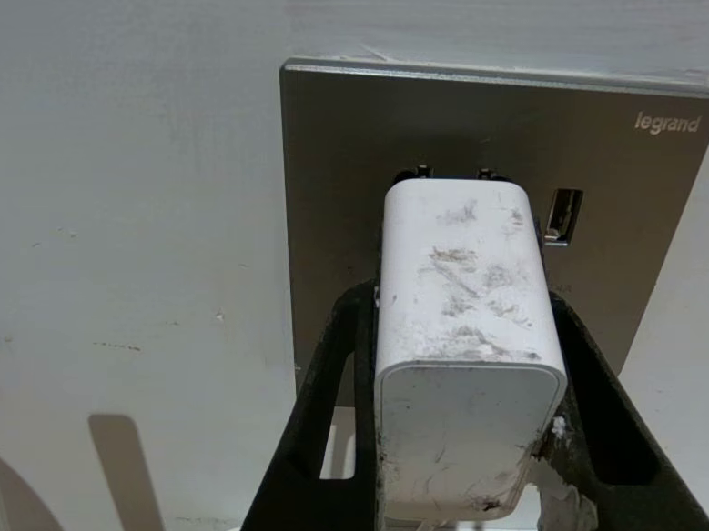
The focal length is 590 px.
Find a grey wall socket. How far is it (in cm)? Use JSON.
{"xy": [635, 212], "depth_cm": 12.6}
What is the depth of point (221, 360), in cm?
16.1
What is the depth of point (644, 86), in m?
0.11
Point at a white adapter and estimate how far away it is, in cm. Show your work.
Pixel: (466, 258)
Edges: (376, 350), (561, 350)
Size in the image = 561 - 376 = 185 px
Physical size: about 3.0 cm
Depth = focal length * physical size / size in the image = 590 * 3.0 / 185 = 9.6 cm
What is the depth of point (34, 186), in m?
0.13
